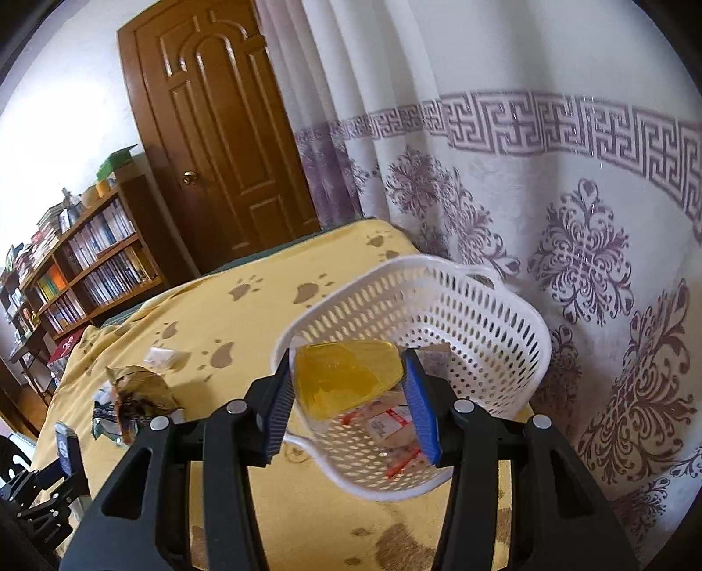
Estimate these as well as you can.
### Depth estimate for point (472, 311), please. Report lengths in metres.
About 0.204m.

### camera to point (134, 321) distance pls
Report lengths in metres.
Its depth is about 0.432m.

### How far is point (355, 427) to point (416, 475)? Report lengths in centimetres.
It's about 6.2cm.

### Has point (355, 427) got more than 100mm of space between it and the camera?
yes

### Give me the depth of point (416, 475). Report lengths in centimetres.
Around 12.6cm.

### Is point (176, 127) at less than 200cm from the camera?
yes

